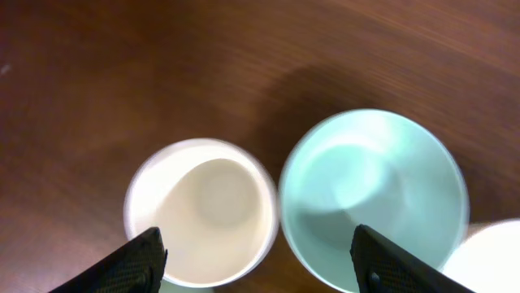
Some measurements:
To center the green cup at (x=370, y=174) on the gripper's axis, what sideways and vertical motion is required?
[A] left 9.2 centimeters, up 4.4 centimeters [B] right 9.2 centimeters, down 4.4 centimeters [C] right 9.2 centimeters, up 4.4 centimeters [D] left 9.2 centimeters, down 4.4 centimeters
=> B
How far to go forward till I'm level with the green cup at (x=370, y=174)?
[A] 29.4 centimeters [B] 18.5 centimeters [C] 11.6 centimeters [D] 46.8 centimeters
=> C
